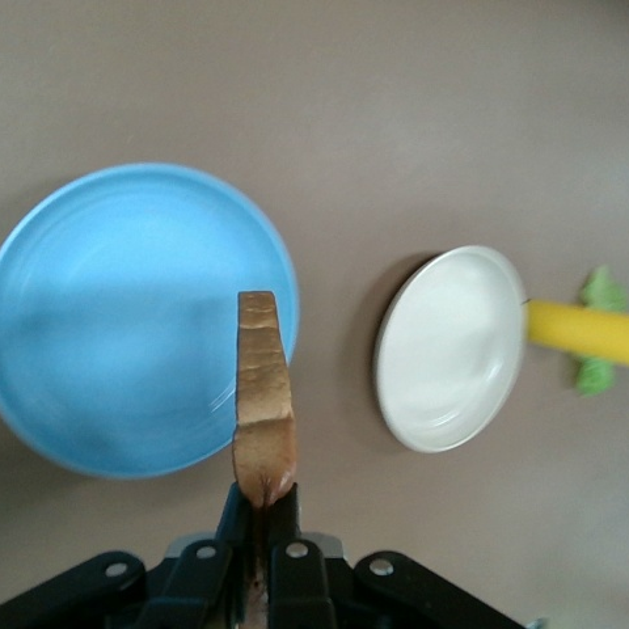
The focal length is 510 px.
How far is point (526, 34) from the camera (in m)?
0.488
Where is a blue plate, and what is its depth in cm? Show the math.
Location: (109, 317)
Endpoints: (39, 451), (229, 185)
Apparent size = sqrt((229 - 39)^2 + (451 - 185)^2) = 327 px
Actual size: about 20.3 cm
Distance = focal length * actual size / apparent size = 510 * 20.3 / 327 = 31.7 cm
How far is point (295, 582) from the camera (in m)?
0.102
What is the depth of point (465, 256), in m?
0.473
